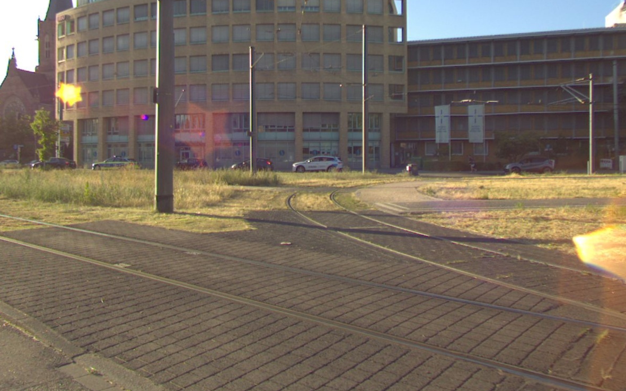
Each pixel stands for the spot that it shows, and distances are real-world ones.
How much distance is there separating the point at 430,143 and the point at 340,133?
14121mm

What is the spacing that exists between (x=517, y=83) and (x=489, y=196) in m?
55.9

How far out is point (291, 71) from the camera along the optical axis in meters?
63.1

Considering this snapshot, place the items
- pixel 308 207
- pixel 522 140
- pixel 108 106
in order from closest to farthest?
pixel 308 207, pixel 522 140, pixel 108 106

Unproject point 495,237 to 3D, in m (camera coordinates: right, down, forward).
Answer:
(3.08, 0.67, 9.47)

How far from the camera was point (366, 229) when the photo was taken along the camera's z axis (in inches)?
421

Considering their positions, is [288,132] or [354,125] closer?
[288,132]

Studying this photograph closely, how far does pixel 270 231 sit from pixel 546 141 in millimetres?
65483

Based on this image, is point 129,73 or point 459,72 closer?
point 129,73

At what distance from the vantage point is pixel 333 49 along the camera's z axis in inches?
2501

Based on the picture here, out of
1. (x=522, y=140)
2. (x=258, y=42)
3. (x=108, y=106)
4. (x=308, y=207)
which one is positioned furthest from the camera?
(x=108, y=106)

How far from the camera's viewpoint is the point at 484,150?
59164 mm

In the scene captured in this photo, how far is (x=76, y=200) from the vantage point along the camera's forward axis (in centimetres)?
1595

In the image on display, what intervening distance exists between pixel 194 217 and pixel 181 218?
1.09ft

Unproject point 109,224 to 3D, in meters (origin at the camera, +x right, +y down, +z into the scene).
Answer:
(-4.40, 0.62, 11.14)

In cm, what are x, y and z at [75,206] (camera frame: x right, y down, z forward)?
(-720, 34, 1551)

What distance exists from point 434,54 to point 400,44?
6.14 metres

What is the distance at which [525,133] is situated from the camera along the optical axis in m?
68.6

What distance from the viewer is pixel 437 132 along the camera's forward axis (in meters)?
71.1

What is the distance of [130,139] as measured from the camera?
66029 mm

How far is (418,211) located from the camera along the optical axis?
45.3 feet

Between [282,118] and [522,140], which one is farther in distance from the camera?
[282,118]

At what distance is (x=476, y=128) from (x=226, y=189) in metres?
44.0
